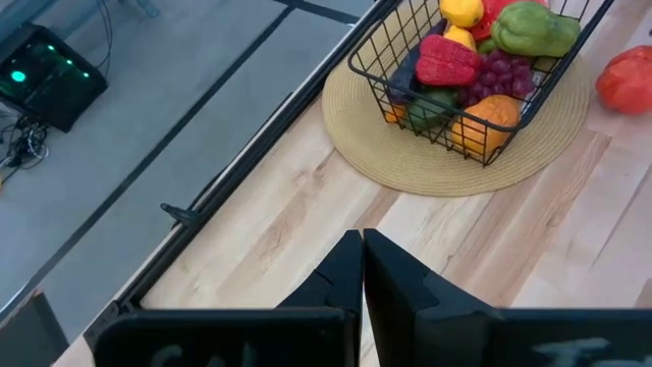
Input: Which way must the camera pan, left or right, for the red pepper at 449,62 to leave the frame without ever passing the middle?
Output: left
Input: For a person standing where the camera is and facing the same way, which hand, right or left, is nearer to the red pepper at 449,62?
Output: right
